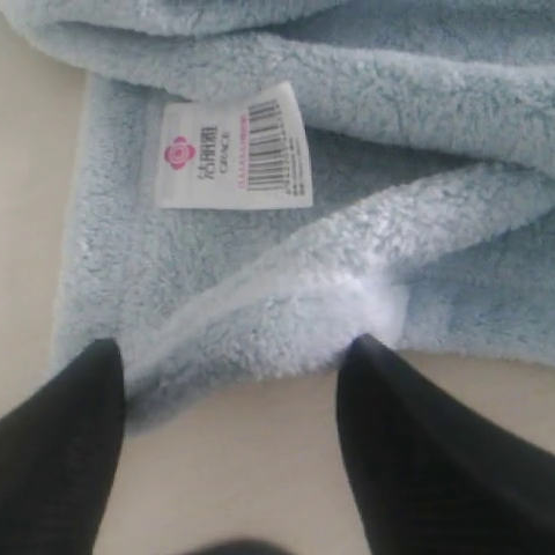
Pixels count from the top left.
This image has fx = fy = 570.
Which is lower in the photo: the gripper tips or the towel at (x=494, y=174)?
The gripper tips
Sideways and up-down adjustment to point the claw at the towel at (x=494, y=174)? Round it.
6 centimeters right; 4 centimeters up
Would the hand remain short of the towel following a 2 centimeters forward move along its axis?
Yes
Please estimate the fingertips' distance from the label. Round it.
7 centimeters
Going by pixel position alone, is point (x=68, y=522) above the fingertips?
No
